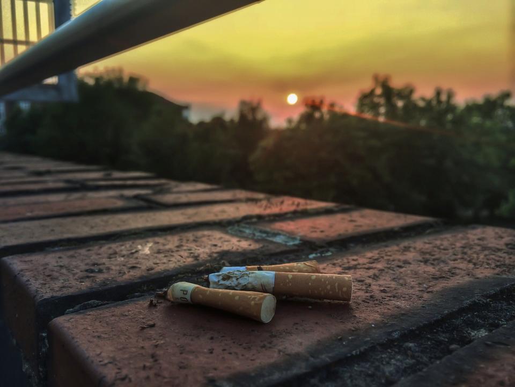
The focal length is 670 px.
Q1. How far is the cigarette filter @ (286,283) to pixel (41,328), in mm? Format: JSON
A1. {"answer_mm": 70}

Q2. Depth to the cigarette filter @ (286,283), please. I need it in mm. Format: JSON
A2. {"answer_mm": 189}

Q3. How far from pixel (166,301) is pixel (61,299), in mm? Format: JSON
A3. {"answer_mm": 30}

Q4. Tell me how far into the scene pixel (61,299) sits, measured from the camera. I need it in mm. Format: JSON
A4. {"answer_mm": 195}

